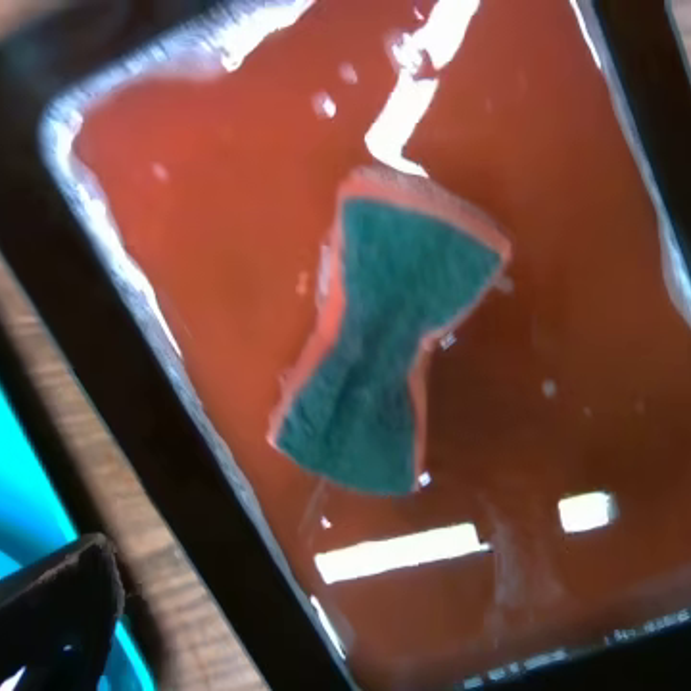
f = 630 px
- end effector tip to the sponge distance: 0.097 metres
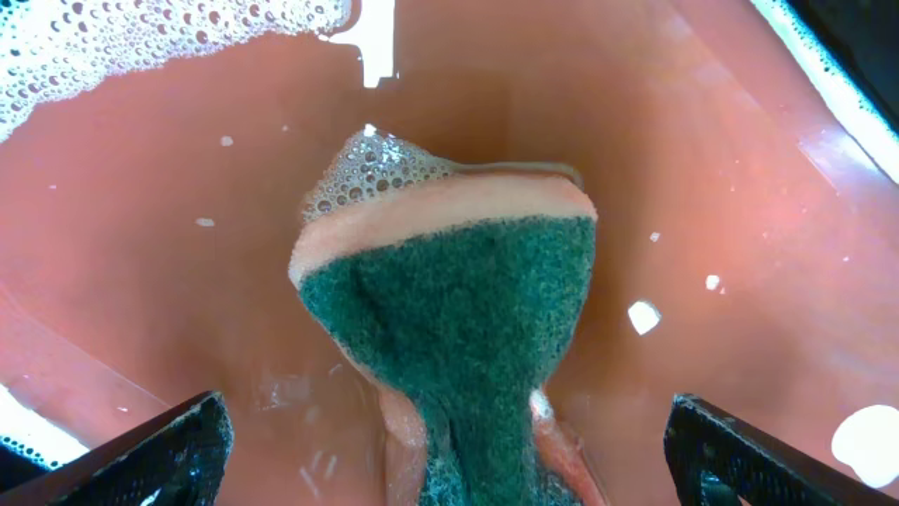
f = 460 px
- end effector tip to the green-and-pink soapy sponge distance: 0.032 metres
